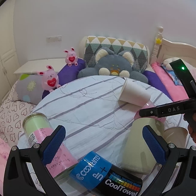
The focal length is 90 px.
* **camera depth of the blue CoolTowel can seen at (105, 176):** 9.3 cm
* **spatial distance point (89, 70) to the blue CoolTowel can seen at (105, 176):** 75.9 cm
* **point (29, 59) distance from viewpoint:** 119.2 cm
